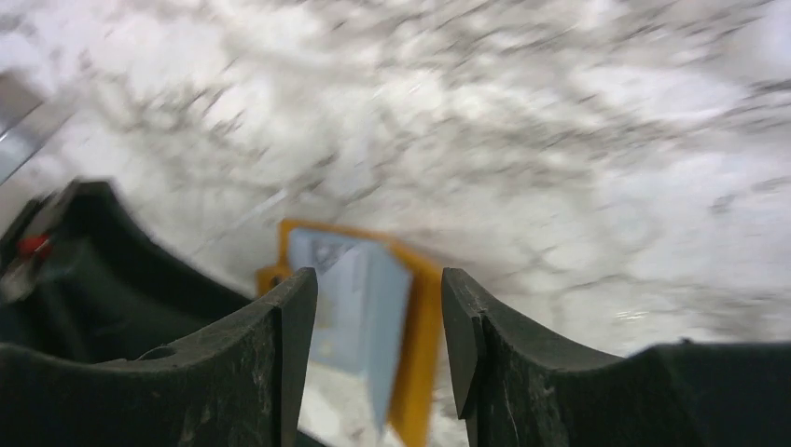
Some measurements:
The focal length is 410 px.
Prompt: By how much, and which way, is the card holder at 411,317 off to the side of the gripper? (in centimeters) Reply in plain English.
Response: The sideways correction needed to align the end effector with the card holder at 411,317 is 1.5 cm to the right.

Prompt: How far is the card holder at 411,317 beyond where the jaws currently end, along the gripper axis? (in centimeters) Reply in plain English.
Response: The remaining forward travel before the fingers are even with the card holder at 411,317 is 3.3 cm.

